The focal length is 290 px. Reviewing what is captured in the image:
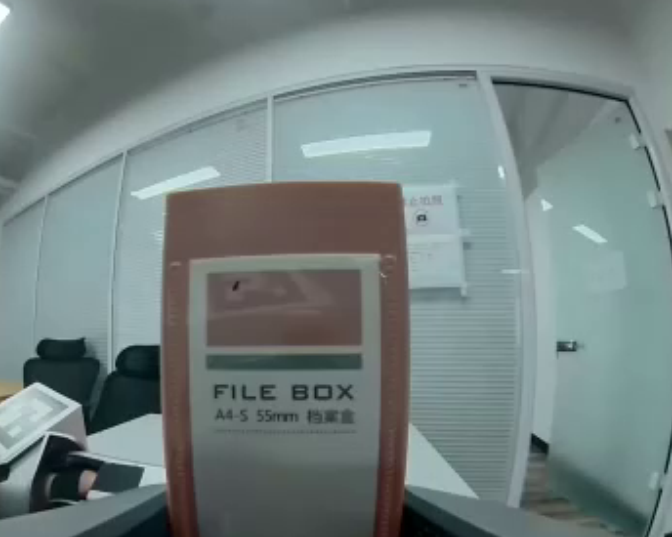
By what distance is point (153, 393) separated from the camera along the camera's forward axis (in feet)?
3.432

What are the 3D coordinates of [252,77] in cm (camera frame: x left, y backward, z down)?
(45.8, -170.0, -120.0)

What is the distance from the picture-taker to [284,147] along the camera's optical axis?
60.04 inches

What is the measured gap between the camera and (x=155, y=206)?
1623mm

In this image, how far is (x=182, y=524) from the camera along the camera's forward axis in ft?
0.188

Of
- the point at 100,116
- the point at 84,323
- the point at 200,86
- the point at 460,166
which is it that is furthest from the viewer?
the point at 100,116

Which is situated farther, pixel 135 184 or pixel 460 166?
pixel 135 184

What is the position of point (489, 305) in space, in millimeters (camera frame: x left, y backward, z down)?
(-642, -1195, 132)

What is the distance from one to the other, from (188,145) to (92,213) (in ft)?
2.996

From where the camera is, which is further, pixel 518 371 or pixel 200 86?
pixel 200 86

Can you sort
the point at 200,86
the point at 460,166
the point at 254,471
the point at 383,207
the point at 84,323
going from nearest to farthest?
the point at 254,471, the point at 383,207, the point at 460,166, the point at 84,323, the point at 200,86

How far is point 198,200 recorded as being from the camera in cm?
8.2

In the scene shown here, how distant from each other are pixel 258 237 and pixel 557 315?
2.421 m

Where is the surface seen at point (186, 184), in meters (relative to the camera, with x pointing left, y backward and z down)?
(0.842, -1.604, -0.523)

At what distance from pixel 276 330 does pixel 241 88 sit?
204.9 cm

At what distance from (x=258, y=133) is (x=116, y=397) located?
1.559 meters

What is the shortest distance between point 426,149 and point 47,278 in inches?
110.17

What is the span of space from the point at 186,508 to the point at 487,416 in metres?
1.343

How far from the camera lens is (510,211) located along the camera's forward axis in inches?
49.54

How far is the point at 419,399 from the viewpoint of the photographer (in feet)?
3.764

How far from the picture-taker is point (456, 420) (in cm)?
110.2

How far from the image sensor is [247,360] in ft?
0.235

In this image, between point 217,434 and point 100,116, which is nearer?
point 217,434
